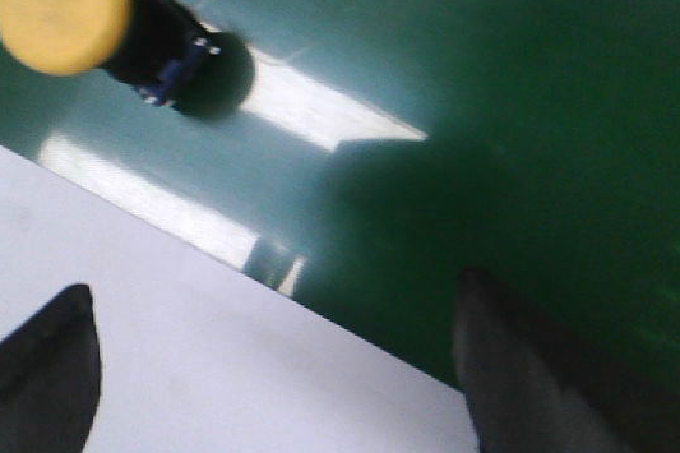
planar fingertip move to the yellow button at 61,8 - 50 mm to the left, 52 mm up
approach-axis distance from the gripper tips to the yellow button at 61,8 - 51 mm
